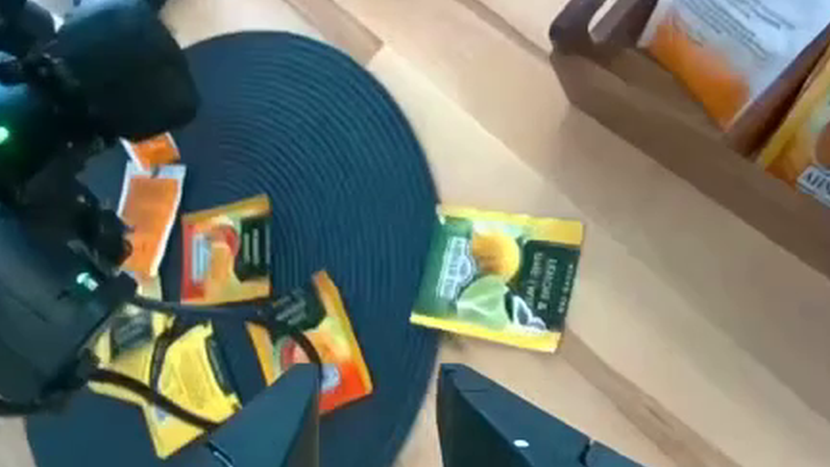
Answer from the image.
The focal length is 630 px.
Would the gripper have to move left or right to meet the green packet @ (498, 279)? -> Right.
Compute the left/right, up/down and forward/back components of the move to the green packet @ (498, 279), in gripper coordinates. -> 0.073 m right; 0.050 m down; 0.201 m forward.
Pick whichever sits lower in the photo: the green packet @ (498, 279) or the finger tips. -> The finger tips.
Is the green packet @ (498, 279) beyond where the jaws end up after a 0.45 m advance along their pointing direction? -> Nope.
